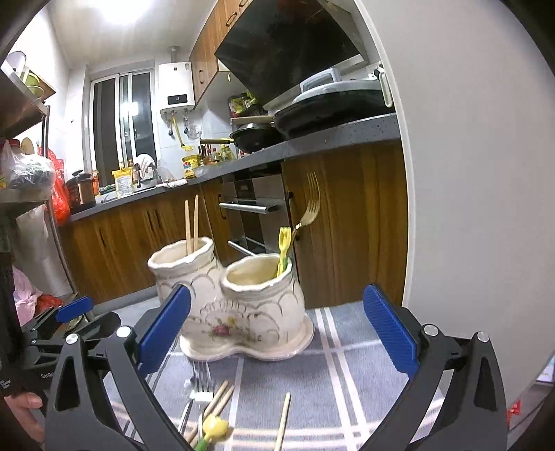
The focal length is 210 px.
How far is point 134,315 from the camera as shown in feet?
3.839

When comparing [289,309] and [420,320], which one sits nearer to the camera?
[289,309]

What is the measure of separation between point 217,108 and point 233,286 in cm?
201.1

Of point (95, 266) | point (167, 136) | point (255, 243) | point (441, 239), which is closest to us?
point (441, 239)

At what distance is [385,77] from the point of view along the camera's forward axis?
27.3 centimetres

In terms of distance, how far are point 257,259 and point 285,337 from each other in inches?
3.96

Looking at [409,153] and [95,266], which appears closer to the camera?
[409,153]

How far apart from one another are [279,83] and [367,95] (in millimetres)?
999

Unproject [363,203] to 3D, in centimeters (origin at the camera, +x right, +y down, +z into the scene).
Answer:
(18.2, -5.0, 41.5)

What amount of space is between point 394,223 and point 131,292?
1.691 meters

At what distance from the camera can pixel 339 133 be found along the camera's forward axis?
379 millimetres

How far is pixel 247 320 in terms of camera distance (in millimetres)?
202

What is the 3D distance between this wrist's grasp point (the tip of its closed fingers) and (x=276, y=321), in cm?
9.3

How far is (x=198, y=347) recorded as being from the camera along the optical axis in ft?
0.749

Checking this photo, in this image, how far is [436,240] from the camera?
0.660 feet

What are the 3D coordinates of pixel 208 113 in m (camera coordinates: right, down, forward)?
(-0.616, -1.062, 1.728)

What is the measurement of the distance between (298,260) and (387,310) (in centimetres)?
61.0

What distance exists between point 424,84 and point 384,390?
1.083 ft

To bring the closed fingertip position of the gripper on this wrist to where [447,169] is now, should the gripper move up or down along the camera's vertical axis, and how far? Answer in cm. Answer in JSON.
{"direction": "up", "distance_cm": 9.8}

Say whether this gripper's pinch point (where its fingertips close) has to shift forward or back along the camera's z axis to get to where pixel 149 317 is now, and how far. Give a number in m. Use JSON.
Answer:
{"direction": "back", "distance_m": 0.053}

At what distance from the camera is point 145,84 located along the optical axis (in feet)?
5.339

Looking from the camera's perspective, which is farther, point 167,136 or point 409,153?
point 167,136

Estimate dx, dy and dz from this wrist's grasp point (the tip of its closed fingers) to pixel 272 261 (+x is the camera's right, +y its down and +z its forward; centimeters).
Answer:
(-0.4, 0.4, 12.5)

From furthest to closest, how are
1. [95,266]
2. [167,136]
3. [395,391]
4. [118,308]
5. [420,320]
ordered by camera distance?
1. [167,136]
2. [118,308]
3. [95,266]
4. [420,320]
5. [395,391]

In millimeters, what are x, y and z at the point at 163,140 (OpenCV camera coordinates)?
(-1088, -847, 1754)

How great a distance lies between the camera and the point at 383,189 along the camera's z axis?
0.364 m

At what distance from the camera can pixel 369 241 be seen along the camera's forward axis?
428 millimetres
